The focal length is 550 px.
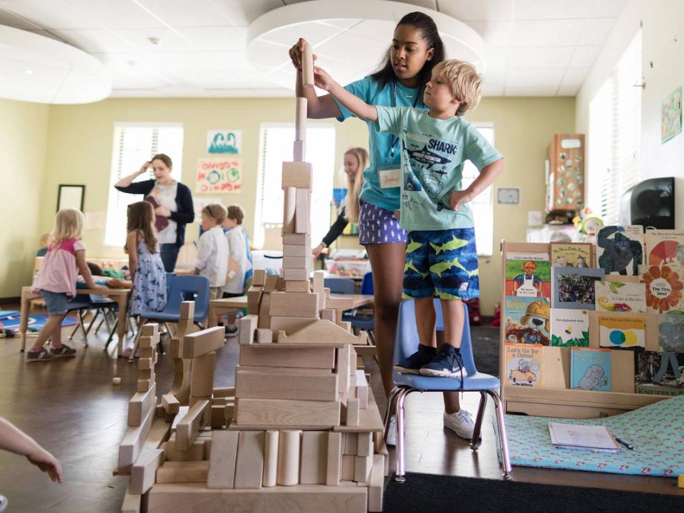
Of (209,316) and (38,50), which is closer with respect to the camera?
(209,316)

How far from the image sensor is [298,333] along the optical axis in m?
1.29

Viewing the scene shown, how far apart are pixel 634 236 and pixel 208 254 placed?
323 cm

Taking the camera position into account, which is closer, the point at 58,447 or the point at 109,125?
the point at 58,447

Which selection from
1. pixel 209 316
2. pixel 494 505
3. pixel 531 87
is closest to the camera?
pixel 494 505

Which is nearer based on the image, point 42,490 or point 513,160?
point 42,490

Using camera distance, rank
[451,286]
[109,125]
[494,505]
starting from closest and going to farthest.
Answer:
[494,505], [451,286], [109,125]

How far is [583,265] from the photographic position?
2508mm

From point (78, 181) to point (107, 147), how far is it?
2.19 feet

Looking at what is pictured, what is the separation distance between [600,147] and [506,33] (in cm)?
146

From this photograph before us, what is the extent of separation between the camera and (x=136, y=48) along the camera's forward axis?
623cm

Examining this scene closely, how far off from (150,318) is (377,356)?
2.19 m

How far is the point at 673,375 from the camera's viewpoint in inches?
91.3

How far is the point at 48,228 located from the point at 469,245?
8.07 metres

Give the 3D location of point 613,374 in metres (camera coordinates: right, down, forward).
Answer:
(1.19, 0.52, 2.37)

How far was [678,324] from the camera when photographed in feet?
7.79

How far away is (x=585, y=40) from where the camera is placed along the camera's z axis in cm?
538

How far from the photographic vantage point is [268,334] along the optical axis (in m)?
1.28

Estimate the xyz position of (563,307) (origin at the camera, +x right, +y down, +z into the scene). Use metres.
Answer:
(1.01, 0.23, 2.47)

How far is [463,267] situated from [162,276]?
2.80m

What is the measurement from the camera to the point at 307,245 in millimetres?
1361

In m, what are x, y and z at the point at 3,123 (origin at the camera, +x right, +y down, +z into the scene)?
(-4.62, -1.81, 7.65)

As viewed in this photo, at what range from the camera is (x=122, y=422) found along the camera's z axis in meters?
2.19
